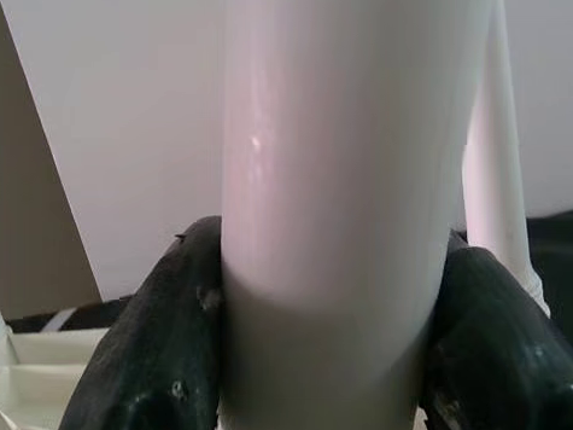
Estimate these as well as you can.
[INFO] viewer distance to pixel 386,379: 7.1 centimeters
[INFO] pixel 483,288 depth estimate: 6.8 centimeters
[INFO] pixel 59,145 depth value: 61.2 centimeters
